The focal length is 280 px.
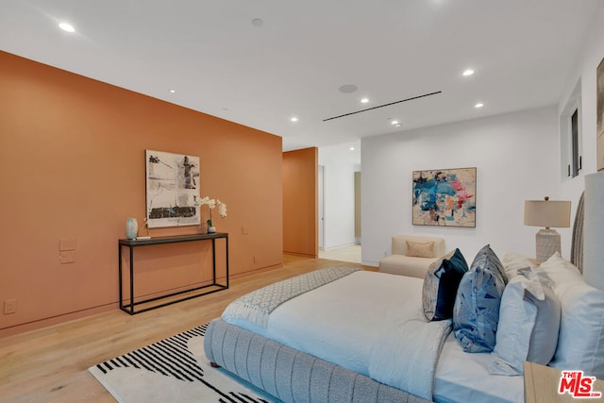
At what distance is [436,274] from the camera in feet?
5.73

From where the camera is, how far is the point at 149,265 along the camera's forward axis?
149 inches

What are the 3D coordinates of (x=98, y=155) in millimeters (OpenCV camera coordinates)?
(-2431, -553, 3367)

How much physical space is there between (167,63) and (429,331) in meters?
3.29

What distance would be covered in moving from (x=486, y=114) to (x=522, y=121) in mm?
499

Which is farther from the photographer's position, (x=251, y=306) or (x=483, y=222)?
(x=483, y=222)

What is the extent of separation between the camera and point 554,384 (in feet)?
2.79

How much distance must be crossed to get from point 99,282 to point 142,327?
90 centimetres

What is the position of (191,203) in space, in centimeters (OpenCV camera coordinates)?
(-167, 3, 423)

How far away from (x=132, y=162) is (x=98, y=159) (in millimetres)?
371

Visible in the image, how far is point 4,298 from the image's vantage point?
2738 millimetres

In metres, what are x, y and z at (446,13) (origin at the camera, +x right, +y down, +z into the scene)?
(1.11, -1.45, 2.17)

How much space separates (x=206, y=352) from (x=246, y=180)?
11.1 ft

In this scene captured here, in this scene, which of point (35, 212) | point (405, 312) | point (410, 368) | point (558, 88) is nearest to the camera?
point (410, 368)

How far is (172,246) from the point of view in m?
4.04

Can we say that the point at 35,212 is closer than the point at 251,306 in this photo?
No

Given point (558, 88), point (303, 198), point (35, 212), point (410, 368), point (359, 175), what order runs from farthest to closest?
point (359, 175) → point (303, 198) → point (558, 88) → point (35, 212) → point (410, 368)

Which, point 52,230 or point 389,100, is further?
point 389,100

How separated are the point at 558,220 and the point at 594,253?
2.11 metres

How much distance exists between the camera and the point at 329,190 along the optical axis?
8383 mm

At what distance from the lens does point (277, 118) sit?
4688mm

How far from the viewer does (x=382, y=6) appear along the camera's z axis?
2086mm

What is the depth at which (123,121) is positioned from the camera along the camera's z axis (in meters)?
3.58
